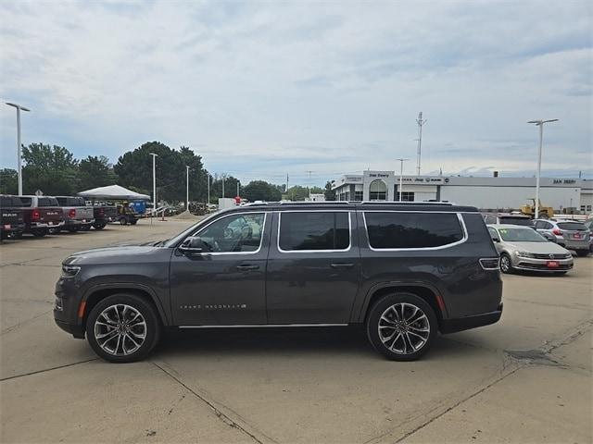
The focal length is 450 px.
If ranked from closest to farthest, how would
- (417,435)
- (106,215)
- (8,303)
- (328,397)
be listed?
(417,435)
(328,397)
(8,303)
(106,215)

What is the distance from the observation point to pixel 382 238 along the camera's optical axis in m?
5.25

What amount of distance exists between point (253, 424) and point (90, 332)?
92.9 inches

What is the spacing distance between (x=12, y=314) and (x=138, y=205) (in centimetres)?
4427

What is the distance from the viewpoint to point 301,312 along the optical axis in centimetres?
505

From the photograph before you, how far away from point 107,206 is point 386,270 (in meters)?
27.3

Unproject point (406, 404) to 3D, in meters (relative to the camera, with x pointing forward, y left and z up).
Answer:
(4.04, -0.99, -1.64)

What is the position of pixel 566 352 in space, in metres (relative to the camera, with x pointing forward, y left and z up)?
(5.58, -3.35, -1.63)

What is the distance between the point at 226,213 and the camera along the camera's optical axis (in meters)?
5.27

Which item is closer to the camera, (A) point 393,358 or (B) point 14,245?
(A) point 393,358

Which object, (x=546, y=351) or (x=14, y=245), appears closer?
(x=546, y=351)

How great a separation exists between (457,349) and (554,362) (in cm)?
107

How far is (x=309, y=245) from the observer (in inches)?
203

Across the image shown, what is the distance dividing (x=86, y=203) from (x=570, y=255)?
28465 millimetres

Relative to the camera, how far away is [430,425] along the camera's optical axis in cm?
367

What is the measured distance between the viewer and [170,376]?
15.2 feet

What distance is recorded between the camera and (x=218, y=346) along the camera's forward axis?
5574mm

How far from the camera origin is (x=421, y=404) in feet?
13.3

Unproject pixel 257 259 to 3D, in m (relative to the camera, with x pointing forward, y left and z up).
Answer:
(5.03, 0.44, -0.42)

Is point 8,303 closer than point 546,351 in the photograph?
No

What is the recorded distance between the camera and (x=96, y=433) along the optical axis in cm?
352

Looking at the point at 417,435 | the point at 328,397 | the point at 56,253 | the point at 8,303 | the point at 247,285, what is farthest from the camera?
the point at 56,253

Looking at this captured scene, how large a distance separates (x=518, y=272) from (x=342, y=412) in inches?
421
